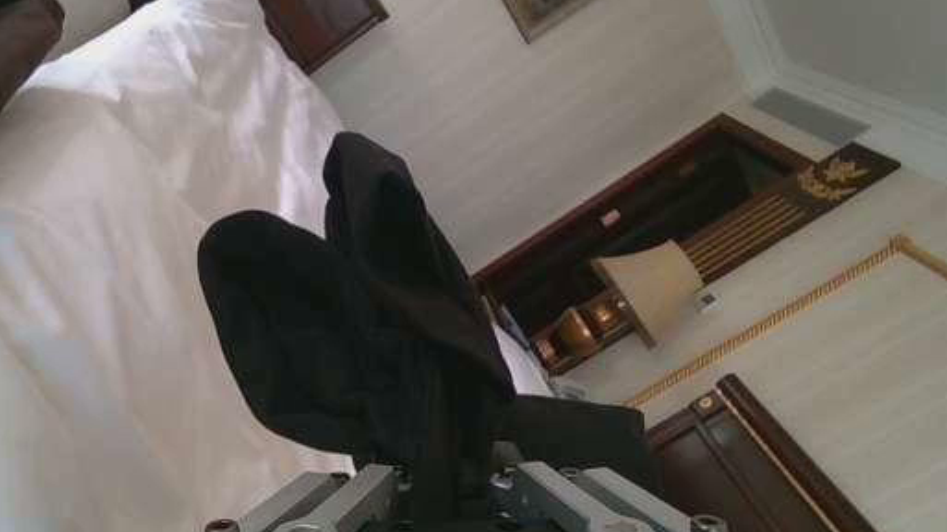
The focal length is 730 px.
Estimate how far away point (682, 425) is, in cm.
257.5
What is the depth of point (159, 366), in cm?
41.4
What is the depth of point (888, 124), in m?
3.099
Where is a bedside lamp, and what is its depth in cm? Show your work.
Position in the image: (654, 281)
Edge pixels: (618, 307), (689, 260)
Apparent span = √((689 - 618)² + (307 - 260)²) = 85 px
Actual span ≈ 32.5 cm
Distance from the camera = focal length × actual span / apparent span = 730 × 32.5 / 85 = 279.1 cm
